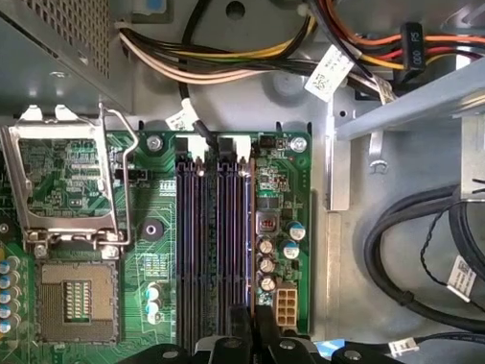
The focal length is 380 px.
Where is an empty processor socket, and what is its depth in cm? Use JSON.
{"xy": [77, 301], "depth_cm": 19.2}
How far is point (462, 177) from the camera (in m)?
0.15
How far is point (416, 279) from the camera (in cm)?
21.0
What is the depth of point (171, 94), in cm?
19.8
